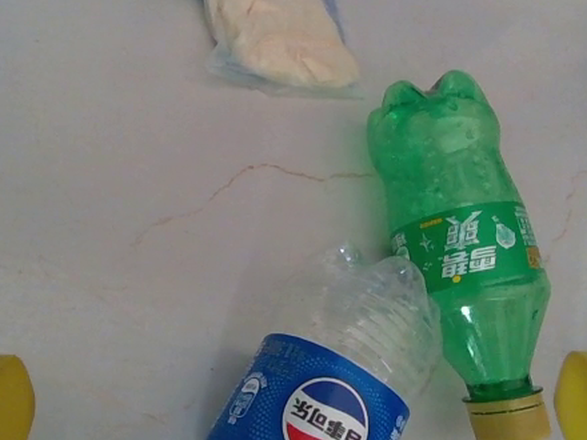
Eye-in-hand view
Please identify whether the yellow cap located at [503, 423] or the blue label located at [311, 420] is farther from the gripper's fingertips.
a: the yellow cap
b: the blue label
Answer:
a
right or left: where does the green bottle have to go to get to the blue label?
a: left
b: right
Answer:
a
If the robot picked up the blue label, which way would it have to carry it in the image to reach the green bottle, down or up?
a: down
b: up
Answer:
b
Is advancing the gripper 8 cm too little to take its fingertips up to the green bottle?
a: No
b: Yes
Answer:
b
